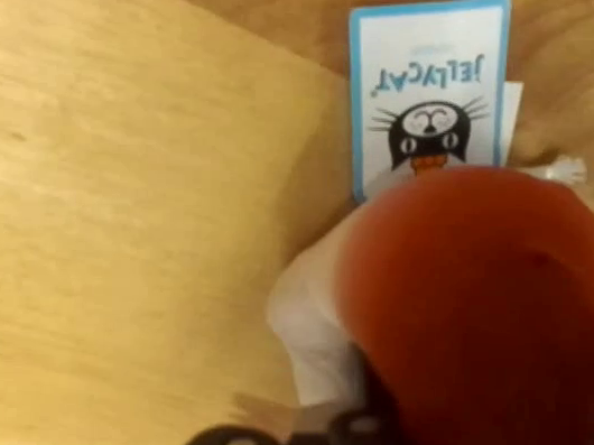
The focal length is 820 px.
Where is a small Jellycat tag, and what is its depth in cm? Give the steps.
Position in the image: (434, 68)
Edge pixels: (350, 101), (506, 96)
Span in the image = sqrt((506 - 350)^2 + (101 - 96)^2) = 156 px
Physical span ≈ 3.2 cm
Distance = focal length * physical span / span in the image = 820 * 3.2 / 156 = 16.8 cm
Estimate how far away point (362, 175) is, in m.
0.173
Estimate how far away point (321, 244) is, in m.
0.168
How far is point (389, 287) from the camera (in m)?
0.142
